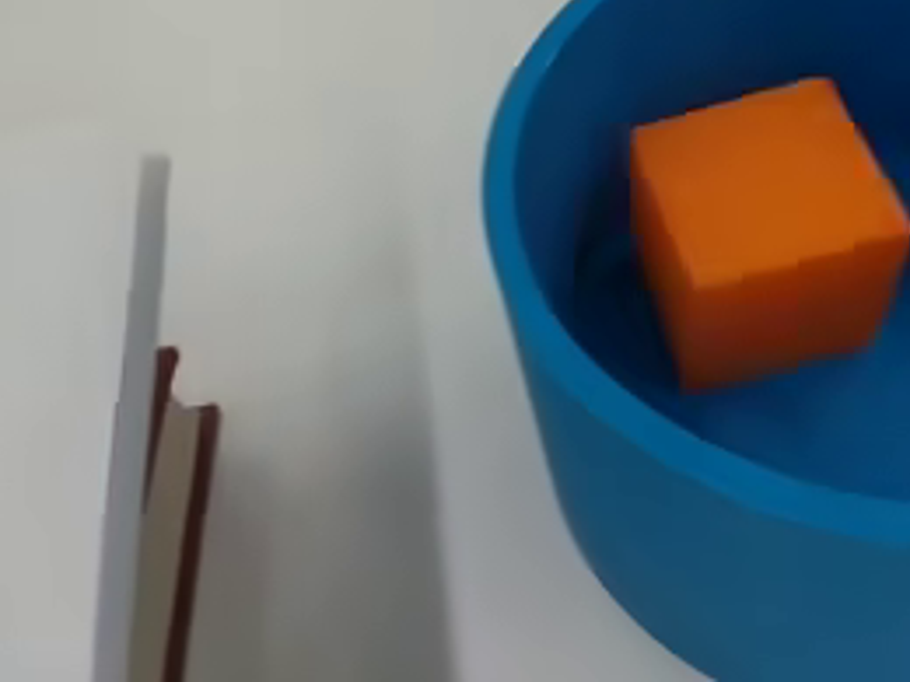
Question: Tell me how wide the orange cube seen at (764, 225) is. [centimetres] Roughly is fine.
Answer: roughly 7 centimetres

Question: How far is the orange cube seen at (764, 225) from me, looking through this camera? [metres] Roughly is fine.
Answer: 0.25 metres from the camera.

